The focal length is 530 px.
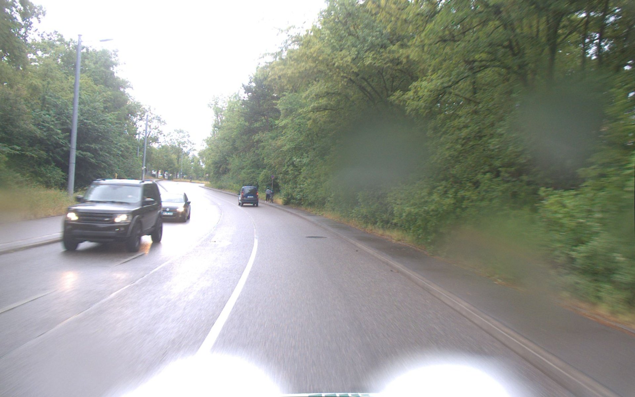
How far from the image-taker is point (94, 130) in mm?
35109

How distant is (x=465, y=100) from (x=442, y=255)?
4.87 meters

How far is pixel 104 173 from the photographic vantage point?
118 ft

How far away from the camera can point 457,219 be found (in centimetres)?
1354

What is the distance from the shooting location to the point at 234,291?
8777mm

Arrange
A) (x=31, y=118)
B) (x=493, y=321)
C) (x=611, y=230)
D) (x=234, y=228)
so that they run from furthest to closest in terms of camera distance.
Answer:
(x=31, y=118) → (x=234, y=228) → (x=611, y=230) → (x=493, y=321)

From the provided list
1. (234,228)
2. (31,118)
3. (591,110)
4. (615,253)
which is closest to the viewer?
(615,253)

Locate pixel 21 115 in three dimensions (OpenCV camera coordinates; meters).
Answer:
(-17.53, -4.42, 31.03)

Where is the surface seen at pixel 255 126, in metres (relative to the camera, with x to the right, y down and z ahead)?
(-9.18, -8.95, 73.18)

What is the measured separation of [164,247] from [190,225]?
33.9 feet

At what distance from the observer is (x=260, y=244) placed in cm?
1744

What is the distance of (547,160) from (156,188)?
38.5 feet

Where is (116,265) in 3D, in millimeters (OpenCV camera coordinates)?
(-4552, 1464, 11766)

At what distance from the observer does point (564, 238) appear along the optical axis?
343 inches

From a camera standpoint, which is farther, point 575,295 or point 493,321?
point 575,295

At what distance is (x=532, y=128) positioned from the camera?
34.9 feet

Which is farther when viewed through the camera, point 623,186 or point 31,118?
point 31,118

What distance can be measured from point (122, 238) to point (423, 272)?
8.29 meters

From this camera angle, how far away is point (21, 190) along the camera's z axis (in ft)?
89.4

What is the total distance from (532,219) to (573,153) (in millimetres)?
1571

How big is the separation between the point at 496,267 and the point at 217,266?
5.91 meters

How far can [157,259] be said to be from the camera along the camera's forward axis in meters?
13.1

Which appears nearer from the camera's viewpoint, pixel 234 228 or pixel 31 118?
pixel 234 228
